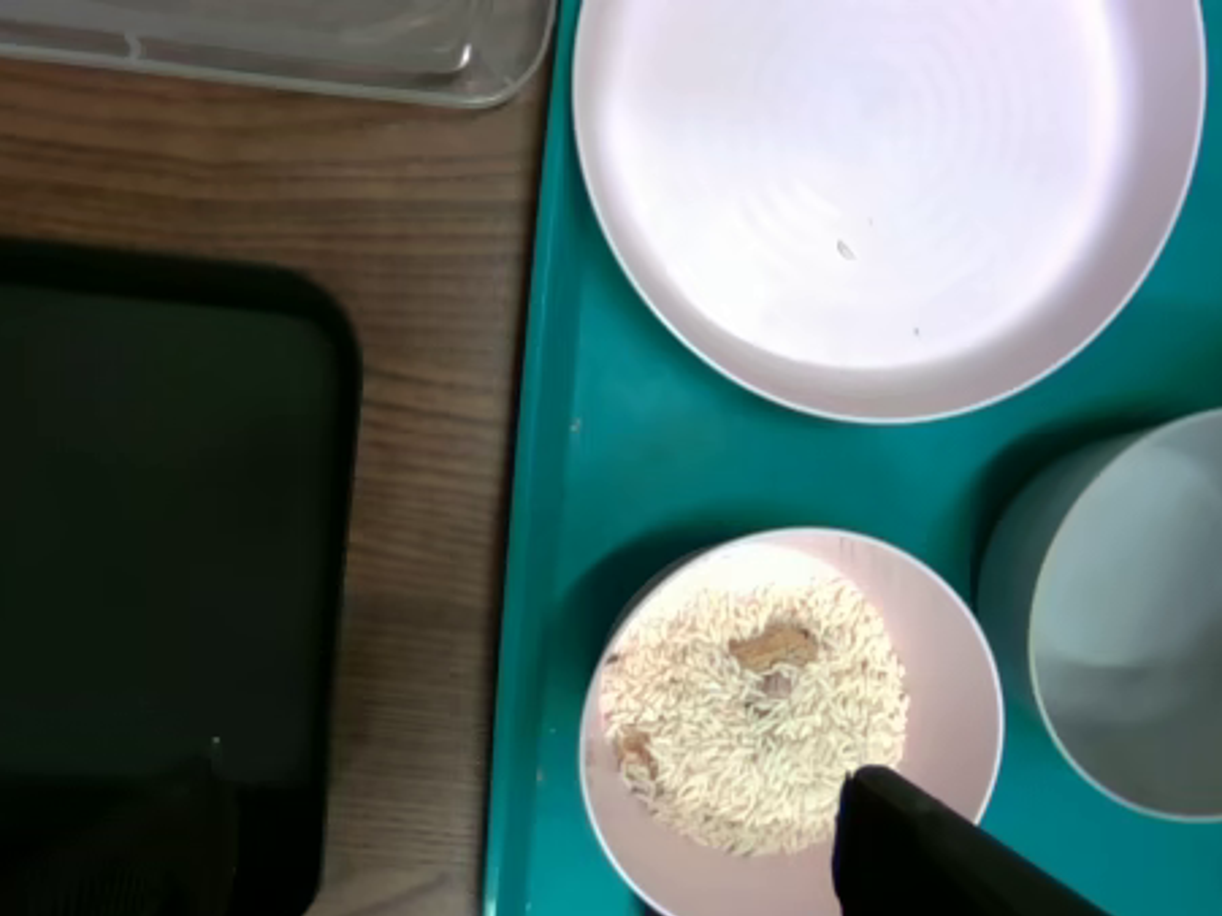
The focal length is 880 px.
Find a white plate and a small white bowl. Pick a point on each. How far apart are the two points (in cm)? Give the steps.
White plate: at (890, 172), depth: about 26.7 cm
Small white bowl: at (749, 898), depth: about 26.0 cm
Gap across the image: about 22.3 cm
Depth gap = 26.7 - 26.0 = 0.7 cm
Distance = sqrt(gap across the image^2 + depth gap^2) = sqrt(22.3^2 + 0.7^2) = 22.3 cm
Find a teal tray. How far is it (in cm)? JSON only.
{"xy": [673, 464], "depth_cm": 27.5}
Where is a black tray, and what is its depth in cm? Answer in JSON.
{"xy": [14, 434], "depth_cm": 25.6}
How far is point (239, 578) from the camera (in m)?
0.27
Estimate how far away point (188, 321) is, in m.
0.26
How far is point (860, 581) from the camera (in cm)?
27.4
